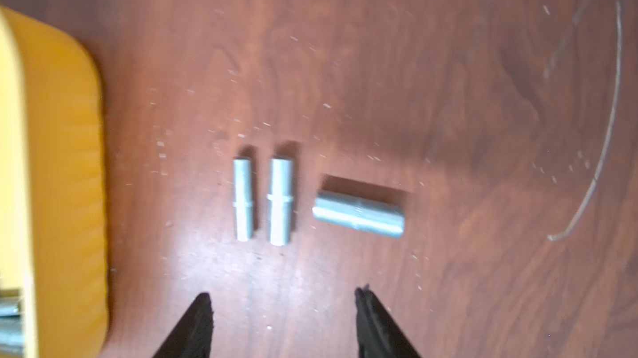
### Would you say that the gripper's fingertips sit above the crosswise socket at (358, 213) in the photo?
No

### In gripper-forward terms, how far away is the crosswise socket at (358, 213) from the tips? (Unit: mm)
About 65 mm

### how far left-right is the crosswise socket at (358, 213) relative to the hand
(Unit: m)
Right: 0.035 m

